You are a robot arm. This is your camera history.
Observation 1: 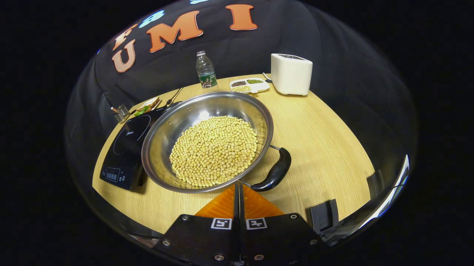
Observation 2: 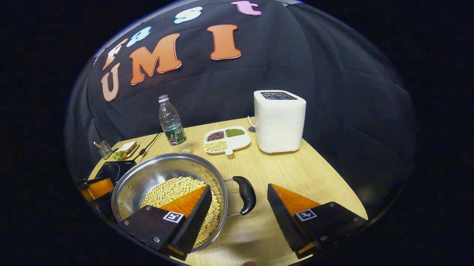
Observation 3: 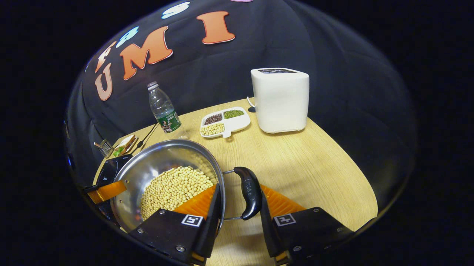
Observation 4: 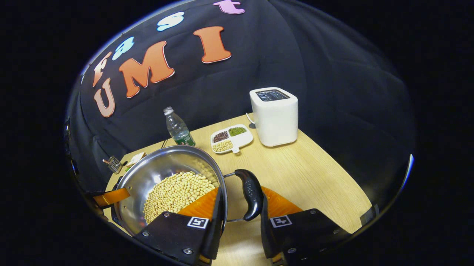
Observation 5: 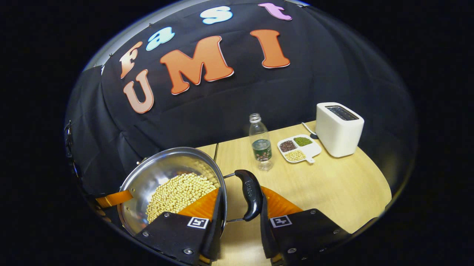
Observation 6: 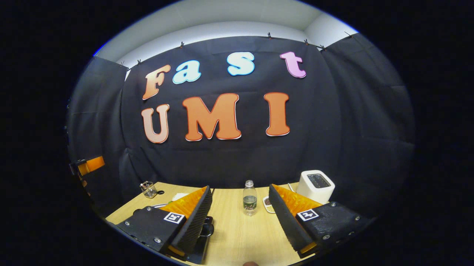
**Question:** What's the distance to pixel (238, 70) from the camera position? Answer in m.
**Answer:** 0.715m.

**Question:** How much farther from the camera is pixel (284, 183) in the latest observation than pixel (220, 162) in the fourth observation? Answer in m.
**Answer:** 0.428m.

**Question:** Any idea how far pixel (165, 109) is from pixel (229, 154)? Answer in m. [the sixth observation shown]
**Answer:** 0.595m.

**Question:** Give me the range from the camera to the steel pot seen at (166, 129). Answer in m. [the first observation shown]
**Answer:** 0.250m.

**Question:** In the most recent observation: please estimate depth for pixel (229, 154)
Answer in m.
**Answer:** 0.761m.

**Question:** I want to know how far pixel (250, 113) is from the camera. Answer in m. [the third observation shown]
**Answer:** 0.412m.

